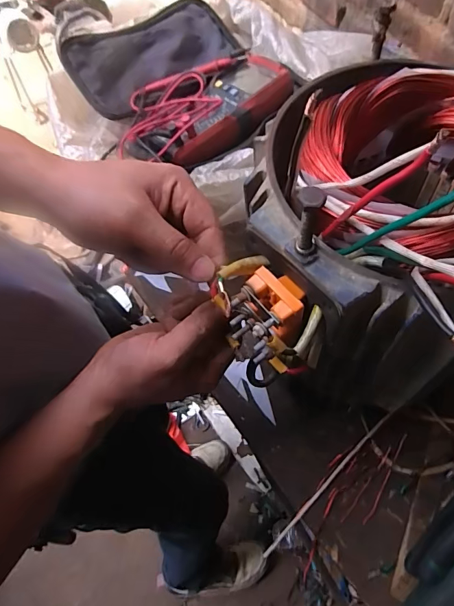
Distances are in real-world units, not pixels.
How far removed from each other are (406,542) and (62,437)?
335 mm

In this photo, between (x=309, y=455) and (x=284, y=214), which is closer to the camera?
(x=284, y=214)

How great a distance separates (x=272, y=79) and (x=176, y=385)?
0.408m

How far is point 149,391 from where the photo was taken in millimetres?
304

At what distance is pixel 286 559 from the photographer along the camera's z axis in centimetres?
107.6

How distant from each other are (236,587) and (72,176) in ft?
3.761

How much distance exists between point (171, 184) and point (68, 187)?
6.3 centimetres

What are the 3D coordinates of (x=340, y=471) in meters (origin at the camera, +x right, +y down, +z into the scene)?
(0.127, 0.186, 0.405)

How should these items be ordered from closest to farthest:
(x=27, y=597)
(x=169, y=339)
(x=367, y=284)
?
(x=367, y=284)
(x=169, y=339)
(x=27, y=597)

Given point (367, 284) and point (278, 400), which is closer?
point (367, 284)

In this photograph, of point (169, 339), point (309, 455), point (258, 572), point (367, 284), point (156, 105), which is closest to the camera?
point (367, 284)

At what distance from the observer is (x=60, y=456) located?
30.4 cm

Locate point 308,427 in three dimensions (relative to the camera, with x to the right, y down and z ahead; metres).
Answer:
(0.099, 0.148, 0.441)

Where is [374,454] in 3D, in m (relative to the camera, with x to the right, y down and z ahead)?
(0.168, 0.172, 0.410)

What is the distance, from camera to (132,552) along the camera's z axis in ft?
4.059

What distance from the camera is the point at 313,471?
412 millimetres

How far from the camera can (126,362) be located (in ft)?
0.967

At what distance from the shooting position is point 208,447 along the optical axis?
1.204 metres

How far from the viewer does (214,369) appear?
0.317m

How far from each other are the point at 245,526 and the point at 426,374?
40.21 inches

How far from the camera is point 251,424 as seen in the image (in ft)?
1.484

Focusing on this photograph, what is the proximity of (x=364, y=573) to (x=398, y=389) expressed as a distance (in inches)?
7.32

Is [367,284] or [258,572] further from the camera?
[258,572]
